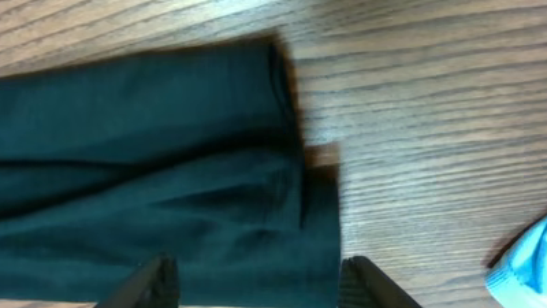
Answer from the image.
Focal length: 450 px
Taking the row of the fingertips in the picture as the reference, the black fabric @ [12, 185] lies above it.
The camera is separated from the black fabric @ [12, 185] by 276 millimeters.
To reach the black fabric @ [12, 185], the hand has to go left.
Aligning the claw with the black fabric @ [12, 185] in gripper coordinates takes 154 millimeters left and 83 millimeters down.
